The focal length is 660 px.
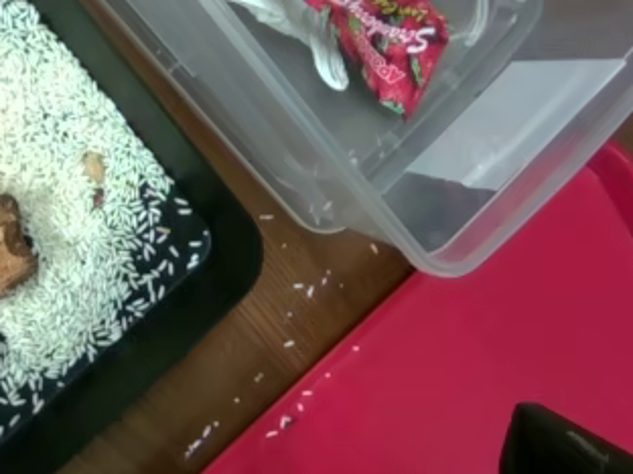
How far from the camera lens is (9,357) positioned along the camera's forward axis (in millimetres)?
278

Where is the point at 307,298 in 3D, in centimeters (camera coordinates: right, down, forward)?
(-0.6, 3.2, 34.8)

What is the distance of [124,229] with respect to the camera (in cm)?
29.4

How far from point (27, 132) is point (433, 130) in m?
0.196

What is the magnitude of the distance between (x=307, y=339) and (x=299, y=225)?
0.198 ft

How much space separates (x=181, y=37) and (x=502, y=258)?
0.221 metres

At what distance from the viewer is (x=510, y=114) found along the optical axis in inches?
12.42

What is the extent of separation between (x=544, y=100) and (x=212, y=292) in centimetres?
17.0

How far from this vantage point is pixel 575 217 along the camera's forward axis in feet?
1.378

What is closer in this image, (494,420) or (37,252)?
(37,252)

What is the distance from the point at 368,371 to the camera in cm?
36.9

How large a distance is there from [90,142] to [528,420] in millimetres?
234

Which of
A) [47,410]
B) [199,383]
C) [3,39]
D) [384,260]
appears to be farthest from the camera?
[384,260]

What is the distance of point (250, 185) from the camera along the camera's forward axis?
322 mm

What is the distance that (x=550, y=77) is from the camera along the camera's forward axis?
1.041ft

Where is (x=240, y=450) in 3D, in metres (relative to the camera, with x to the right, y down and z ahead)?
(-0.040, 0.109, 0.340)

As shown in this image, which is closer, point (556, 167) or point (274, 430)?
point (556, 167)

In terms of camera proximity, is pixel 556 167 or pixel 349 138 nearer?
pixel 556 167

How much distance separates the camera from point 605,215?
0.430m

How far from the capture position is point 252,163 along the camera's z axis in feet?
1.043

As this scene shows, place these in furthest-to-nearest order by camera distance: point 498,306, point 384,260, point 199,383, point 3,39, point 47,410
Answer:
point 498,306, point 384,260, point 199,383, point 47,410, point 3,39

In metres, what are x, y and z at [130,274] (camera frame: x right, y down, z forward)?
(-0.087, 0.018, 0.299)
